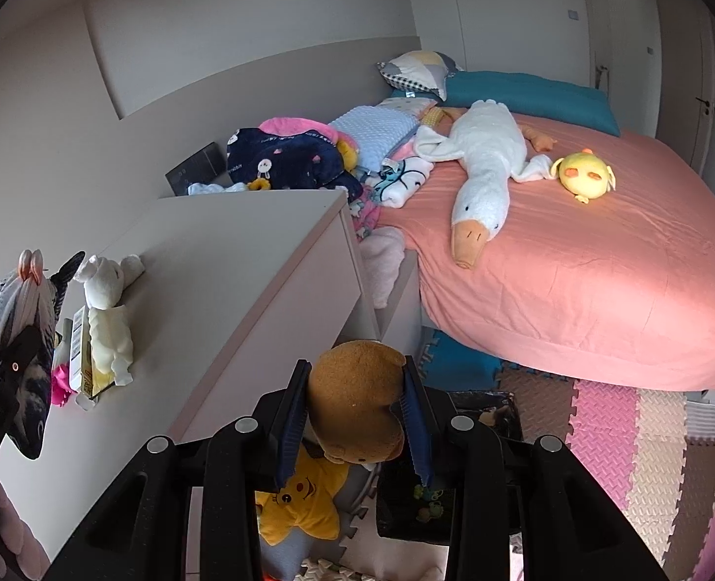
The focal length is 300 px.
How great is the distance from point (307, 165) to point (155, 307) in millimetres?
406

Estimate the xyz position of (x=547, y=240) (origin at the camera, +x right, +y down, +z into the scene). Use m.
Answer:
(0.463, -0.123, 0.627)

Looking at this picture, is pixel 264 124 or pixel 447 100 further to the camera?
pixel 447 100

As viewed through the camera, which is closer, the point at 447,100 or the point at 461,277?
the point at 461,277

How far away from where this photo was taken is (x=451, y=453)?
6.8 centimetres

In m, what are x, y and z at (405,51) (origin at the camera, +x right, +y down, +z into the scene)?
(0.352, -1.732, 1.669)

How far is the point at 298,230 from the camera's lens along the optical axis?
1.048 ft

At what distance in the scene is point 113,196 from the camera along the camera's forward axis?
0.459 meters

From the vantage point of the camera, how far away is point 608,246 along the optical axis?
0.573 metres

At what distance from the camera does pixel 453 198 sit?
781 mm

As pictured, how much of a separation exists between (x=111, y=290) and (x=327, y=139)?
0.512 metres

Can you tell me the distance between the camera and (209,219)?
15.72 inches

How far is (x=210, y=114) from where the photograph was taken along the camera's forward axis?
620 millimetres

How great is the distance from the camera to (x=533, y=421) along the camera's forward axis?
0.745 meters

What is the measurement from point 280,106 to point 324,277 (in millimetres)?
781

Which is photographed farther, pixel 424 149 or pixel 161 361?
pixel 424 149

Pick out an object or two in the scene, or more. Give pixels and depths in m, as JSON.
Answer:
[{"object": "pink bed", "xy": [601, 276], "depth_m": 0.551}, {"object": "white goose plush", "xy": [482, 168], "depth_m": 0.723}, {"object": "brown plush toy", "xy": [360, 404], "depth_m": 0.100}, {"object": "yellow star plush", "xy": [301, 508], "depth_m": 0.647}]

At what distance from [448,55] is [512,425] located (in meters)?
2.790
